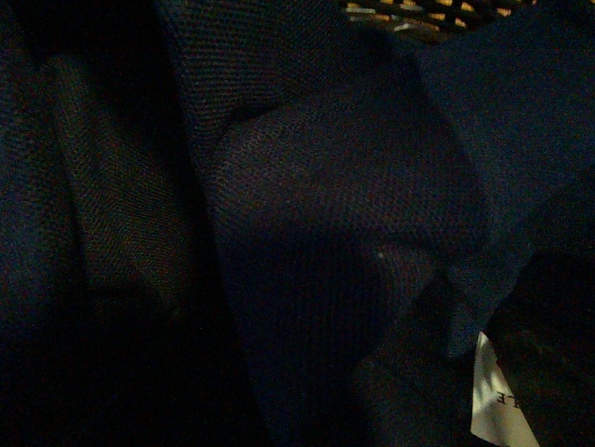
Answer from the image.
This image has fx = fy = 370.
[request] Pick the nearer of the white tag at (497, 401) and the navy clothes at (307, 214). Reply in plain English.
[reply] Checking the white tag at (497, 401) against the navy clothes at (307, 214), the one with less depth is the navy clothes.
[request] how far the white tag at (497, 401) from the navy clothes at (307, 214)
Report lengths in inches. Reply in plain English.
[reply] The 3D distance between the white tag at (497, 401) and the navy clothes at (307, 214) comes to 2.9 inches.
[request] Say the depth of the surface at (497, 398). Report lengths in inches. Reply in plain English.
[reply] In this image, the depth of the surface at (497, 398) is roughly 3.6 inches.
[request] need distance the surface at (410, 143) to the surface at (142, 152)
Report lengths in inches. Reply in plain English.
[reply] The distance separating the surface at (410, 143) and the surface at (142, 152) is roughly 2.4 inches.
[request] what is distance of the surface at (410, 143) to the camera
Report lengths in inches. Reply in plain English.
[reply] The distance from the camera to the surface at (410, 143) is 2.5 inches.
